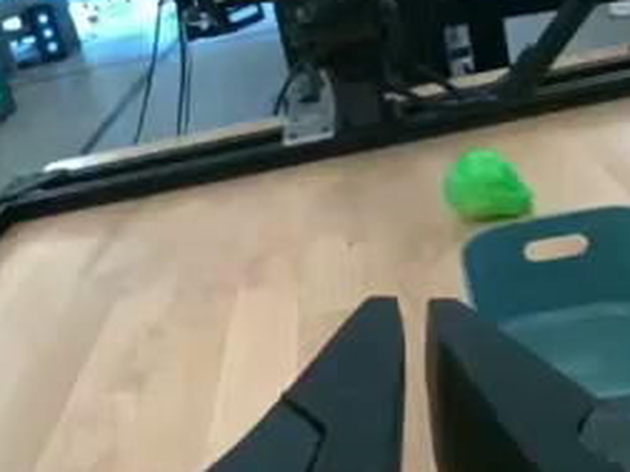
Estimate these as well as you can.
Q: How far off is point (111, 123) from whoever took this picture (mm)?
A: I'd say 3926 millimetres.
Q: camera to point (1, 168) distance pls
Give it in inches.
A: Point (1, 168) sits about 147.8 inches away.
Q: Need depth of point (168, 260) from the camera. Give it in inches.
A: Roughly 25.5 inches from the viewpoint.
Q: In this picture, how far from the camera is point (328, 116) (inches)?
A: Somewhere near 32.0 inches.
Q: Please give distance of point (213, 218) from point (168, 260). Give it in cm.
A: It comes to 7.0 centimetres.
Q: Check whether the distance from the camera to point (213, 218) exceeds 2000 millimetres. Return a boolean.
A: false
